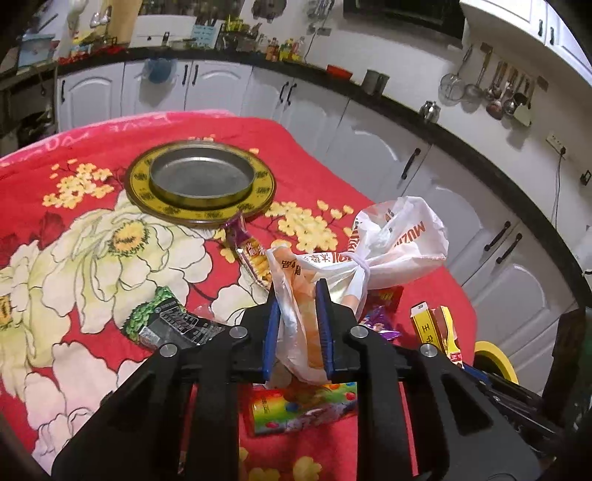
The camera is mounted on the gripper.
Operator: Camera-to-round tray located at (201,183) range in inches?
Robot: 10.2 in
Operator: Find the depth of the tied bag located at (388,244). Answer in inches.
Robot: 5.8 in
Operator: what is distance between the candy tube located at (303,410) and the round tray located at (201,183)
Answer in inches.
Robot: 10.1 in
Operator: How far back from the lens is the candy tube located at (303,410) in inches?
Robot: 4.1 in
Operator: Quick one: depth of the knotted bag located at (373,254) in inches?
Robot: 5.8 in
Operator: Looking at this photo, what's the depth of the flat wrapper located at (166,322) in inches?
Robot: 4.8 in
